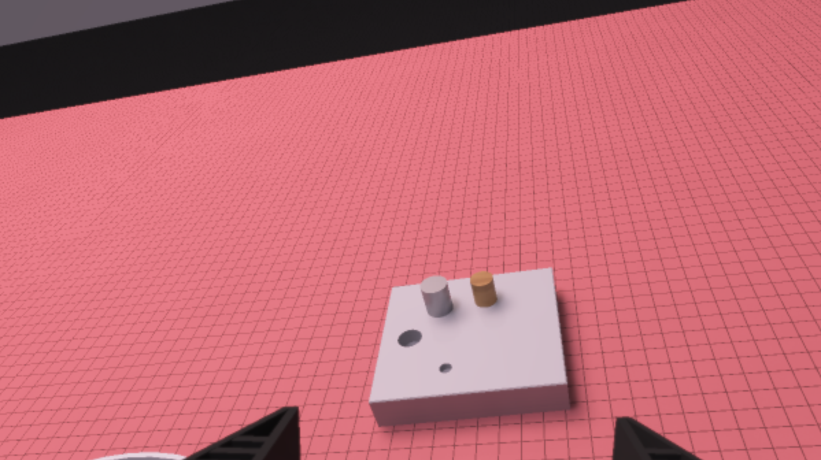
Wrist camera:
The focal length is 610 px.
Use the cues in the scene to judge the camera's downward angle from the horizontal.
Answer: 31 degrees.
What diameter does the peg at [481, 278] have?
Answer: 1.1 centimeters.
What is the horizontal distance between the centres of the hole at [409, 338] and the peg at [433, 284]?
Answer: 2.2 centimeters.
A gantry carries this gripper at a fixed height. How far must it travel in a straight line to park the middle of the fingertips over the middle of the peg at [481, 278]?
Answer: 13.6 centimeters.
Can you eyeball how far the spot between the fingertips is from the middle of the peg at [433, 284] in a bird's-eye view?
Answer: 13.7 centimeters.
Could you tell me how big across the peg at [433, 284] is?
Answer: 1.3 centimeters.
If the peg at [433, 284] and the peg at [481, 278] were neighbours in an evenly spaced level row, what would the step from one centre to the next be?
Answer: 2.2 centimeters.
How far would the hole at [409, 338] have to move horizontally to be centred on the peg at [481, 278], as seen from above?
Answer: 4.0 centimeters.
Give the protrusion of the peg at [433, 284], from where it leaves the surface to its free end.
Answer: 1.5 centimeters.
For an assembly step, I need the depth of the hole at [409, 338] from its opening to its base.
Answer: 0.8 centimeters.
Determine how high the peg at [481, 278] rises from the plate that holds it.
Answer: 1.3 centimeters.
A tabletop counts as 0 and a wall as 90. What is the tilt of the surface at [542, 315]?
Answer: 0 degrees.
